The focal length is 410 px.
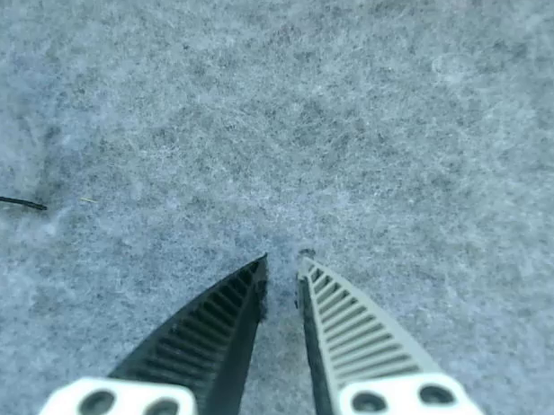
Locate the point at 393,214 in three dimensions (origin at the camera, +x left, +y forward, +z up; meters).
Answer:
(-0.037, 0.130, -0.002)

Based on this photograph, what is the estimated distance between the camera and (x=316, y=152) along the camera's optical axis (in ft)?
0.441

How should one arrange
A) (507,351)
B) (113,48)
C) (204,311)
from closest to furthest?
(204,311)
(507,351)
(113,48)

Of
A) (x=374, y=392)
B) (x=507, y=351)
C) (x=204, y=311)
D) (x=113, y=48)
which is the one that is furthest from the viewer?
(x=113, y=48)

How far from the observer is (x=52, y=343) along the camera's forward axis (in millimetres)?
142

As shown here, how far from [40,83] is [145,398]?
126 mm

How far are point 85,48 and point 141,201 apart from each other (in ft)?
0.194

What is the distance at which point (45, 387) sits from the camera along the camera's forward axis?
142 millimetres

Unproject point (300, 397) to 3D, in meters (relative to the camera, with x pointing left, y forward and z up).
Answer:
(-0.008, 0.132, -0.062)

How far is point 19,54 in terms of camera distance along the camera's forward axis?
150mm

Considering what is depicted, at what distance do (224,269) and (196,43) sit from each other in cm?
7.9

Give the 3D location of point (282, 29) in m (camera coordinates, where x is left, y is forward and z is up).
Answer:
(-0.002, 0.138, 0.060)

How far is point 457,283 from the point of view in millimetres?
127

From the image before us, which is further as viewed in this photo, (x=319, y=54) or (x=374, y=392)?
(x=319, y=54)

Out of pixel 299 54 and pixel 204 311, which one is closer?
pixel 204 311

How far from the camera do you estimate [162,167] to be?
5.53 inches

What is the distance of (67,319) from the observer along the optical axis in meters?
0.142

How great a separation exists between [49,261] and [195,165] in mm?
62

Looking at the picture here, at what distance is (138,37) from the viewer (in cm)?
14.4

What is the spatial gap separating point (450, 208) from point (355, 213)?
29mm

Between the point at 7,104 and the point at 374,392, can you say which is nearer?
the point at 374,392

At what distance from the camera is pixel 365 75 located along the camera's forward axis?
13.4 cm

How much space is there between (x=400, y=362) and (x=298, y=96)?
0.290 feet
